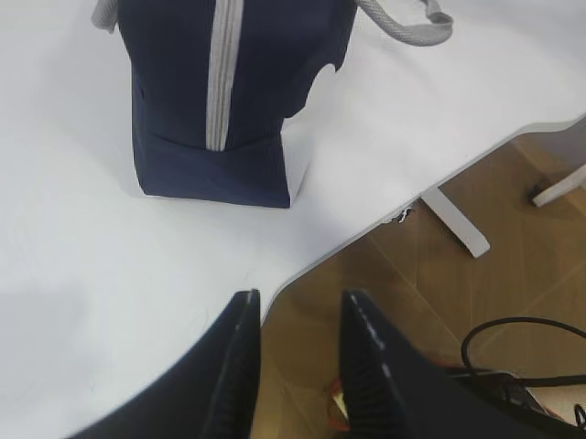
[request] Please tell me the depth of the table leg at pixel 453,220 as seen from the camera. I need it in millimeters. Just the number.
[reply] 1333
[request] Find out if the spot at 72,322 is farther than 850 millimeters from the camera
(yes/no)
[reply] No
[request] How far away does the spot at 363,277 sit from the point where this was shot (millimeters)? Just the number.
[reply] 1260
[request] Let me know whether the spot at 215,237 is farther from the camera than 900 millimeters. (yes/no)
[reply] No
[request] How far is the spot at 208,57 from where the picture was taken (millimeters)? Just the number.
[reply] 259
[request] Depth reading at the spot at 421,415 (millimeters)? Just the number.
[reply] 66
